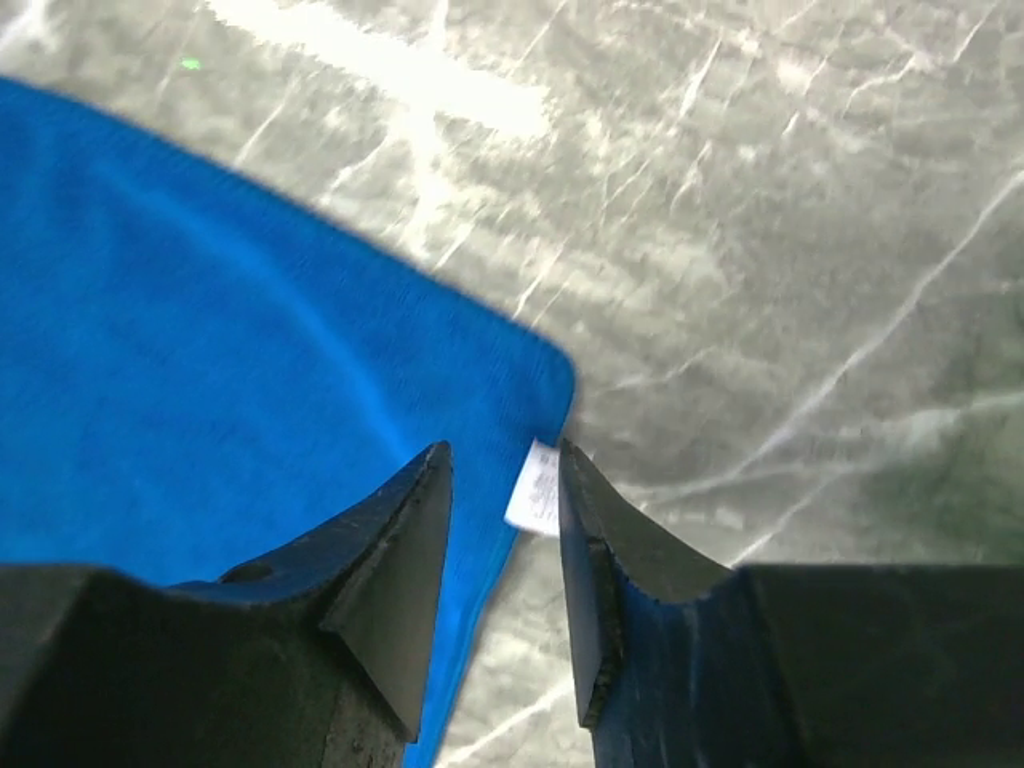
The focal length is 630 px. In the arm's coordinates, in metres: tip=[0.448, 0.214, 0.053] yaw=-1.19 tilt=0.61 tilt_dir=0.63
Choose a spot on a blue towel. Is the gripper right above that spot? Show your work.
Blue towel: pixel (221, 367)
Going straight down, the gripper lands at: (526, 414)
Offset right in the picture ≈ -0.095 m
Offset up in the picture ≈ 0.010 m
Picture right, in the arm's axes = (cos(yaw), sin(yaw)) = (cos(-1.19), sin(-1.19)) = (0.372, -0.928)
Picture up, in the arm's axes = (-sin(yaw), cos(yaw)) = (0.928, 0.372)
Move = offset right × picture right + offset up × picture up = -0.095 × (0.372, -0.928) + 0.010 × (0.928, 0.372) = (-0.026, 0.092) m
Goal = tip + move = (0.448, 0.214) + (-0.026, 0.092) = (0.422, 0.306) m
Distance to move = √((-0.026)² + 0.092²) = 0.096 m
Lined up (within 0.02 m)? 0.096 ≥ 0.02, so no
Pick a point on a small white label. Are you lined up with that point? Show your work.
Small white label: pixel (532, 511)
Going straight down, the gripper lands at: (526, 414)
Offset right in the picture ≈ 0.004 m
Offset up in the picture ≈ -0.026 m
Picture right, in the arm's axes = (cos(yaw), sin(yaw)) = (cos(-1.19), sin(-1.19)) = (0.372, -0.928)
Picture up, in the arm's axes = (-sin(yaw), cos(yaw)) = (0.928, 0.372)
Move = offset right × picture right + offset up × picture up = 0.004 × (0.372, -0.928) + (-0.026) × (0.928, 0.372) = (-0.023, -0.013) m
Goal = tip + move = (0.448, 0.214) + (-0.023, -0.013) = (0.425, 0.201) m
Distance to move = √((-0.023)² + (-0.013)²) = 0.026 m
Lined up (within 0.02 m)? 0.026 ≥ 0.02, so no
